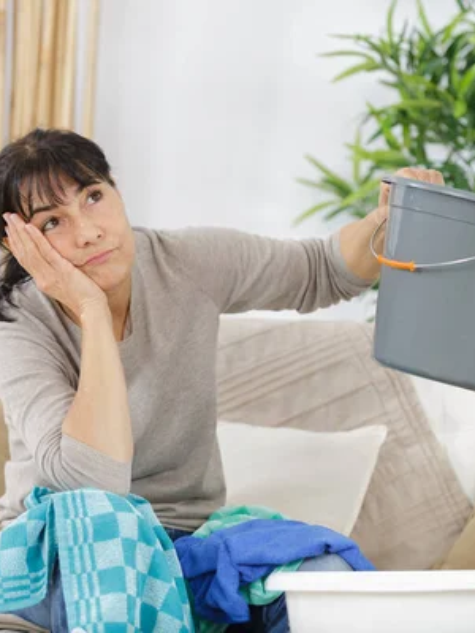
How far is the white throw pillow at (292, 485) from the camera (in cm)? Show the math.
Endpoints: (217, 432), (386, 437)
Physical size ~ 31.4 cm
Size in the image = sqrt((386 - 217)**2 + (437 - 432)**2) = 169 px
Focal length ~ 2460 px
Distance = focal length * physical size / size in the image = 2460 * 31.4 / 169 = 457.1 cm
